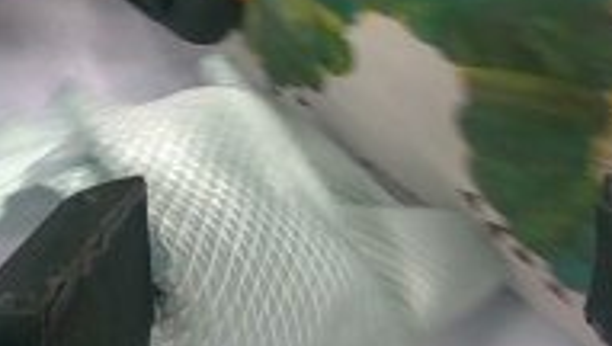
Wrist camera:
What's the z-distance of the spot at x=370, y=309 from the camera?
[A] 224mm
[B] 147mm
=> B
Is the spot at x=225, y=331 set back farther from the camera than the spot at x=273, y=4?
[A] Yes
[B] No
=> B
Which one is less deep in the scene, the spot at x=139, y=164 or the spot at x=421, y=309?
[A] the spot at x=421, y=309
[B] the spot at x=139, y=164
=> B
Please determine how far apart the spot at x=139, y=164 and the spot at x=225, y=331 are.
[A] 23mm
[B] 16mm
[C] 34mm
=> C
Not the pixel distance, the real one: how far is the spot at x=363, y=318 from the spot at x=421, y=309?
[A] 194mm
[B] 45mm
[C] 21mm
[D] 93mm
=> C
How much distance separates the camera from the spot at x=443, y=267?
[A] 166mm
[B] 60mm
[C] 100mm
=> A
